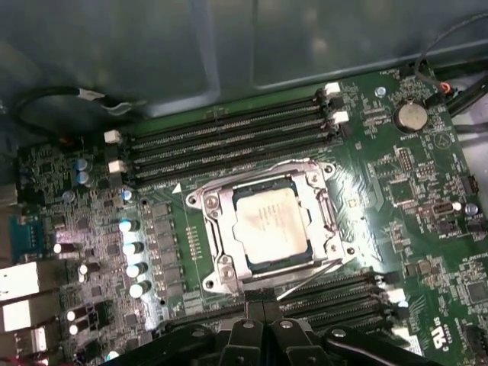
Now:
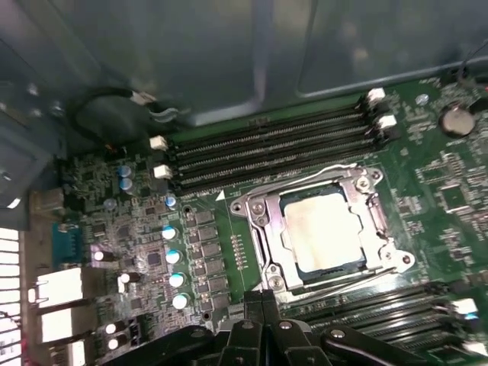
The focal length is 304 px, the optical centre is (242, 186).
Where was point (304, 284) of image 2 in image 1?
[253, 274]
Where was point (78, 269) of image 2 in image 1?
[34, 263]
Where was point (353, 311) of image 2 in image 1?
[298, 298]
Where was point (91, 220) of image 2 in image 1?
[50, 212]
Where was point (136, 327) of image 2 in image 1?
[95, 314]
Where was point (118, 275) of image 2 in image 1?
[78, 265]
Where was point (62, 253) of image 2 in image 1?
[21, 245]
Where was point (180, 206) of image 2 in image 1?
[137, 198]
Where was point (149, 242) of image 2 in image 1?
[108, 233]
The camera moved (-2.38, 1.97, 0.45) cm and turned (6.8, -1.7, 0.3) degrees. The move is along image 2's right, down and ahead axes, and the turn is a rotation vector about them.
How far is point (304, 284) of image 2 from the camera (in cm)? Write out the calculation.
In image 1: (253, 274)
Lens distortion: small
Corrected for the turn = (253, 274) rotated by (-6.8, 1.7, -0.3) degrees = (263, 315)
Parallax in x = 263 - 304 = -41 px
Pixels from centre = 263 - 242 = 21 px
Depth = (focal length · move right - pixels from centre · move ahead) / parallax = (304 · (-2.38) - 21 · 0.45) / (-41) = (-723.52 - 9.45) / (-41) = -732.97 / (-41) = 17.9 cm
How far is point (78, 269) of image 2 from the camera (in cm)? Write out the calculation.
In image 1: (34, 263)
Lens distortion: small
Corrected for the turn = (34, 263) rotated by (-6.8, 1.7, -0.3) degrees = (40, 302)
Parallax in x = 40 - 78 = -38 px
Pixels from centre = 40 - 242 = -202 px
Depth = (focal length · move right - pixels from centre · move ahead) / parallax = (304 · (-2.38) - (-202) · 0.45) / (-38) = (-723.52 - (-90.9)) / (-38) = -632.62 / (-38) = 16.6 cm
